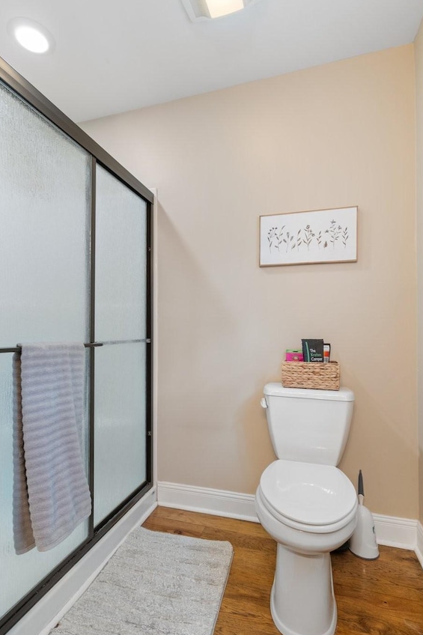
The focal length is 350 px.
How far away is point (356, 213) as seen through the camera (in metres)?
1.86

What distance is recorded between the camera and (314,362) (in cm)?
178

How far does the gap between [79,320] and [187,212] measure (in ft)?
3.36

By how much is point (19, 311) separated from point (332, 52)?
1992mm

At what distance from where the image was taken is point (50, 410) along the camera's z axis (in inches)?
46.4

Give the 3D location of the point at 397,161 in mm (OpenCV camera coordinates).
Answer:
(946, -797, 1826)

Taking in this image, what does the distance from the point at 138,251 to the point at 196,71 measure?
104cm

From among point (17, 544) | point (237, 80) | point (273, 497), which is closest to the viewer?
point (17, 544)

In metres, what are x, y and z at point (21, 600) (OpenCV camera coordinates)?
(-0.63, 0.94, 1.15)

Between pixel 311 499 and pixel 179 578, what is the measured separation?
698 millimetres

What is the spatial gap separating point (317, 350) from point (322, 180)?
925mm

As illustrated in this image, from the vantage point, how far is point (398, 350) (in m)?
1.80

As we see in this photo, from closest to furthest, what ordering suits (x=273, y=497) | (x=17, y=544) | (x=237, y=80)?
(x=17, y=544)
(x=273, y=497)
(x=237, y=80)

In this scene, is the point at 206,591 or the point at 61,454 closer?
the point at 61,454

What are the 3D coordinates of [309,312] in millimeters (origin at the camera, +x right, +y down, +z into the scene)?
(530, -26, 1923)

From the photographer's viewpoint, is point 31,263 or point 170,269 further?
point 170,269

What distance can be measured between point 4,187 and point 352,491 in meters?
1.64

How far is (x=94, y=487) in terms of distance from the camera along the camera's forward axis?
5.10 ft

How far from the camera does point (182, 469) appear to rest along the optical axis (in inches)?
83.7

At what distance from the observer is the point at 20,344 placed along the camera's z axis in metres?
1.13

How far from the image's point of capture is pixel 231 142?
81.8 inches

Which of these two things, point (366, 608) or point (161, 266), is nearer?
point (366, 608)

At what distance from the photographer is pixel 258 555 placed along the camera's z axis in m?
1.68
